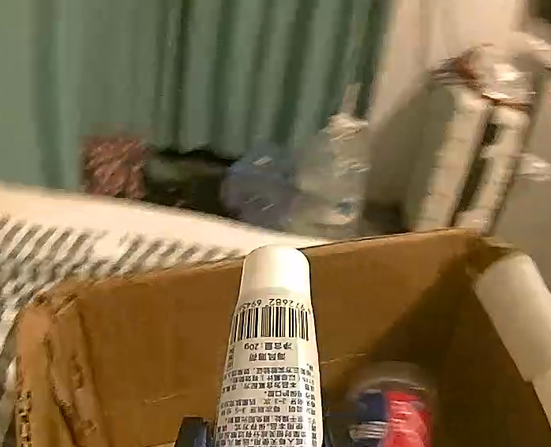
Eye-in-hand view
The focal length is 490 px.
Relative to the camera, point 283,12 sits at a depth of 189 cm.
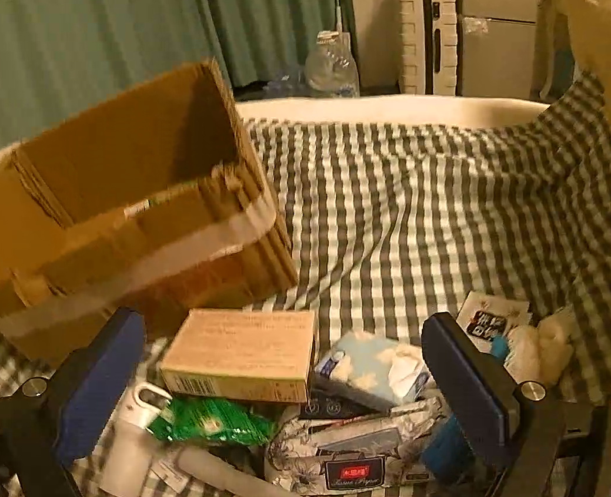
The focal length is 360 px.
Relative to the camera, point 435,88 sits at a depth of 154 cm.
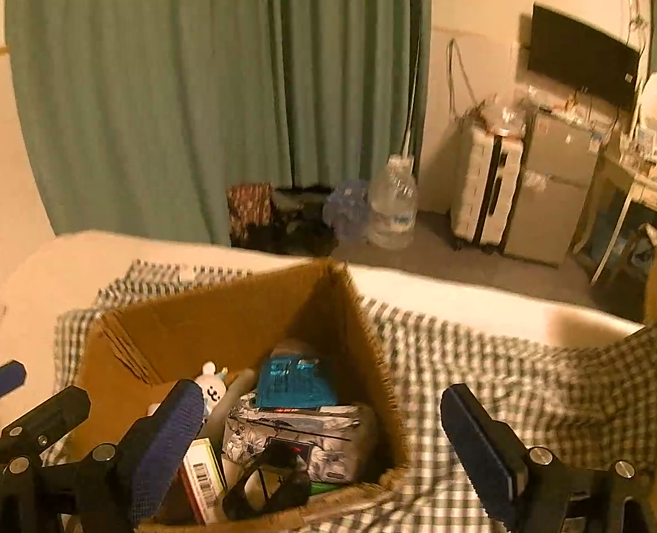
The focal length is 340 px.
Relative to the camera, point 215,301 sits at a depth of 33 cm.
